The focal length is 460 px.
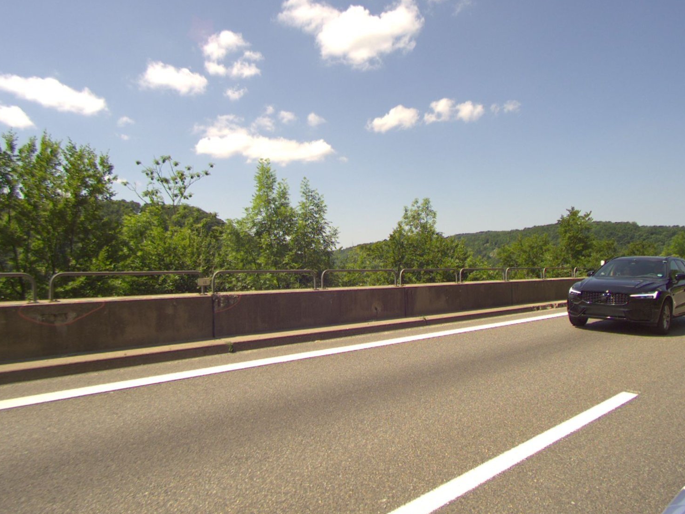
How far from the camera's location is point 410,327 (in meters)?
10.2

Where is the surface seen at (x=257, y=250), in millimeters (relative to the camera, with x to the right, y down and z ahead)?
(-3260, -223, 17504)

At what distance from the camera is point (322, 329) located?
8653 millimetres

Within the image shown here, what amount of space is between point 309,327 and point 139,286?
5.49m

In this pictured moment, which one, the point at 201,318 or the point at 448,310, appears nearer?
the point at 201,318

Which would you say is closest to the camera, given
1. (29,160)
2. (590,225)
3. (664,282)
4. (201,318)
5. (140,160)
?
(201,318)

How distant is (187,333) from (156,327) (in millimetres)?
537

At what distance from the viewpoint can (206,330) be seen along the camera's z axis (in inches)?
305

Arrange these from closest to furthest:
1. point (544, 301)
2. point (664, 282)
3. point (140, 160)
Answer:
point (664, 282) < point (544, 301) < point (140, 160)

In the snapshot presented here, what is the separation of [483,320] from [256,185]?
9.13m

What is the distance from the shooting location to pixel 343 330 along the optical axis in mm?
8984

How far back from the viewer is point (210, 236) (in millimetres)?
19373

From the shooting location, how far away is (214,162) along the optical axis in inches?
851

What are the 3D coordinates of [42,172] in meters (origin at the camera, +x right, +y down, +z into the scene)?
(-8.23, -2.22, 12.43)

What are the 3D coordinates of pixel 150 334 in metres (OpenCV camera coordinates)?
(-3.01, 1.16, 7.14)

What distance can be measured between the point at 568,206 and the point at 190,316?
33.0 m

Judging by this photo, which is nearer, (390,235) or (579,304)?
(579,304)

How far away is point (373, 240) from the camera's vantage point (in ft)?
84.1

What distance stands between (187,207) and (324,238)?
729cm

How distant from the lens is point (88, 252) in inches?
497

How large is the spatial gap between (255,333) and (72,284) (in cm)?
508

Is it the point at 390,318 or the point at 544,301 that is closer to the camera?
the point at 390,318

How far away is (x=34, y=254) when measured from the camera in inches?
448
